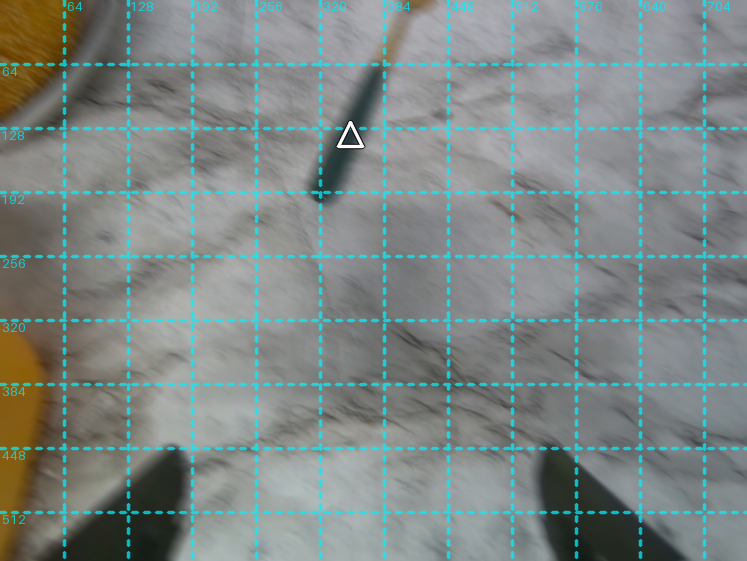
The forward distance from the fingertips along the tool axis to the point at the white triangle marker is 14.8cm.
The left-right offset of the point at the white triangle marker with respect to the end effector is 0.9cm left.
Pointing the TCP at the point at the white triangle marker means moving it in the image up.
